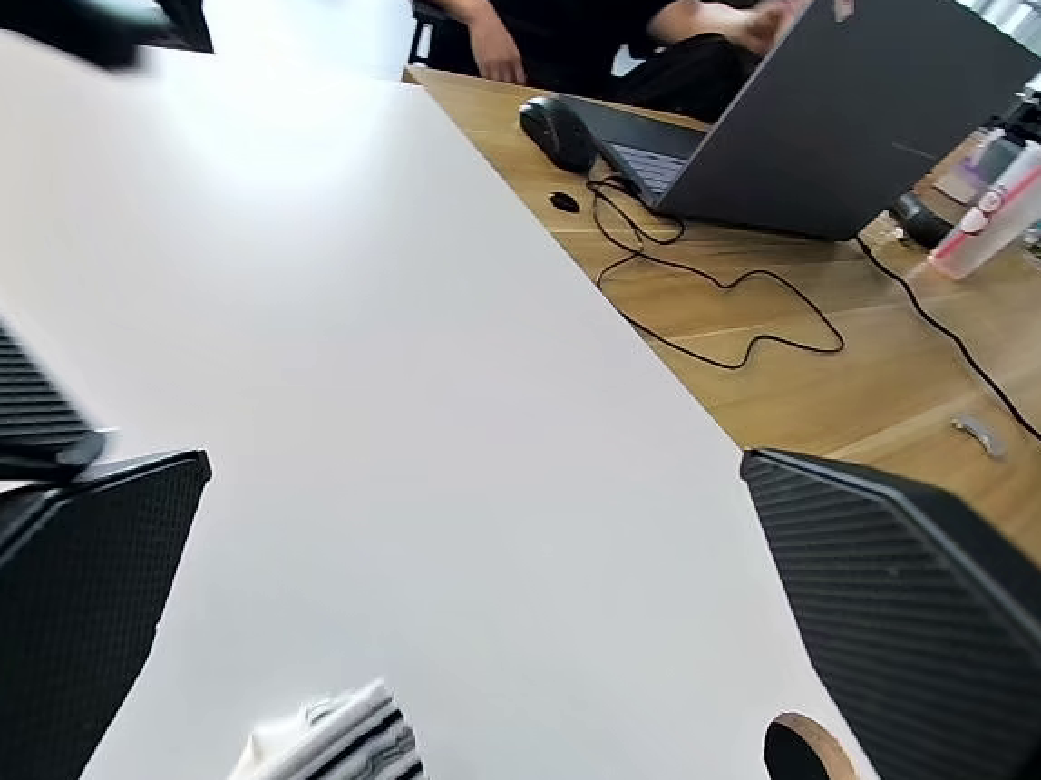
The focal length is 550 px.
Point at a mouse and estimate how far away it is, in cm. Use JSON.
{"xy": [555, 133], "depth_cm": 53.0}
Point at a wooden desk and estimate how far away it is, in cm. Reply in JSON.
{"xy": [849, 416], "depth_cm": 44.5}
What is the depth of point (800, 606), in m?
0.081
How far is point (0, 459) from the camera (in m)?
0.070
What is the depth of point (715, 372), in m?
0.417
